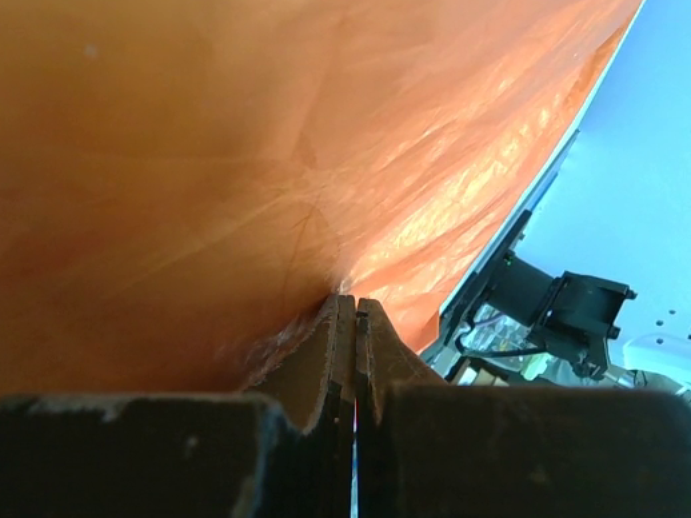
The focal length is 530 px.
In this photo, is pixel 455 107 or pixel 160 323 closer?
pixel 160 323

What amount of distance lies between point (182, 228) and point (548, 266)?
0.914m

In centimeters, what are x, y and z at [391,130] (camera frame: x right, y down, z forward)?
(1.1, -3.1, 12.6)

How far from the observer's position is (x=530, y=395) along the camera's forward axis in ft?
0.113

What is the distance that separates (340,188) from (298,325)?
1.66 inches

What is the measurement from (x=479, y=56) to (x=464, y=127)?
0.096ft

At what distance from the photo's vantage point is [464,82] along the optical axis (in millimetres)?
145

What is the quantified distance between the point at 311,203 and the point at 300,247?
12mm

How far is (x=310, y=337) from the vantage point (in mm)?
106

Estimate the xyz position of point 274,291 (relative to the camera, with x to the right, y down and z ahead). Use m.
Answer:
(-0.016, 0.007, 0.123)

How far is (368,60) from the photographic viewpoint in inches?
3.97

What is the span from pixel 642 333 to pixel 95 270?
51.4cm

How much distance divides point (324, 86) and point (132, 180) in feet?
0.129

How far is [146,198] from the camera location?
0.259ft

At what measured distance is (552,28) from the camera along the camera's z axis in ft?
0.565

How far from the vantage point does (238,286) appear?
0.364 ft

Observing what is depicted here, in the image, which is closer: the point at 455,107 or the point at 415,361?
the point at 415,361

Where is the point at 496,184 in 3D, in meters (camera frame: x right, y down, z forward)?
(0.069, -0.034, 0.235)

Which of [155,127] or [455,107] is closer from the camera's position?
[155,127]

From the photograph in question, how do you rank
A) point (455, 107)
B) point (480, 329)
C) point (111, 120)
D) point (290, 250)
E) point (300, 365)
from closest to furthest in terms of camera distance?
point (111, 120)
point (300, 365)
point (290, 250)
point (455, 107)
point (480, 329)

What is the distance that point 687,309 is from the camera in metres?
0.801

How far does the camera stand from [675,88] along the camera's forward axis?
2.114 feet

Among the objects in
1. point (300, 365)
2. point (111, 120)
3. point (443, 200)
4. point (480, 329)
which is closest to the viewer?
point (111, 120)
